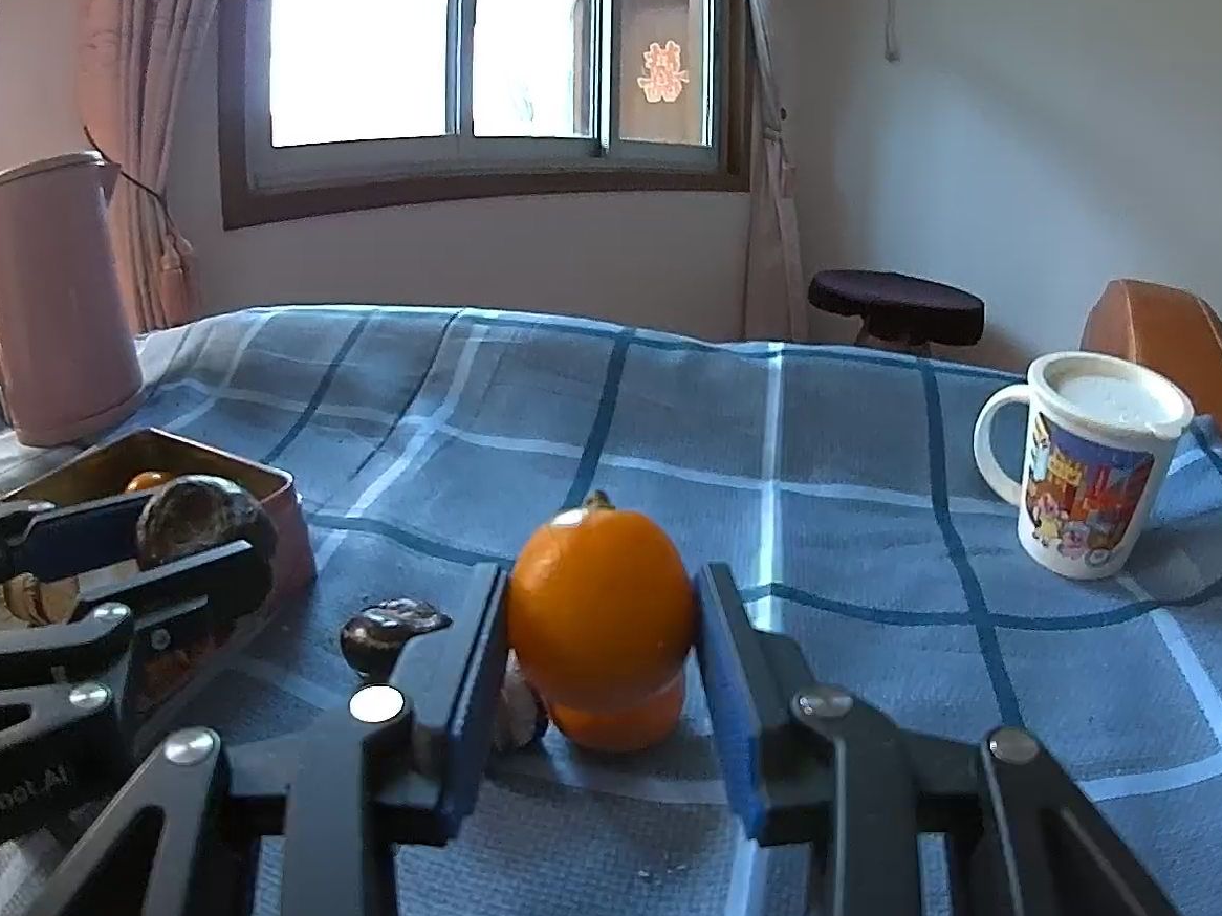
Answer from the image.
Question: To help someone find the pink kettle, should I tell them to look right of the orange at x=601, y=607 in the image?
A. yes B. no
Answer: B. no

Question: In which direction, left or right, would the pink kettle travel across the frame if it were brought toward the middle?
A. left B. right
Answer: B. right

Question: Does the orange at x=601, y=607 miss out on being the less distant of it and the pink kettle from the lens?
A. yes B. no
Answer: B. no

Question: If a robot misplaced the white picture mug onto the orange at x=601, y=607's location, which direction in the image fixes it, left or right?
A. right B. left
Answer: A. right

